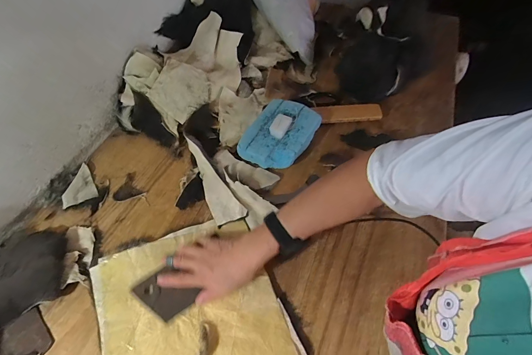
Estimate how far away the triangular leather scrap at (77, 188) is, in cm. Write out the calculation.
Edges: (61, 199), (96, 186)
Real span ≈ 8.2 cm
Span in pixels = √((96 − 61)² + (199 − 186)²) = 37 px
Focal length ≈ 290 px
Distance from the camera = focal length × real span ÷ span in pixels = 290 × 8.2 ÷ 37 = 64.3 cm
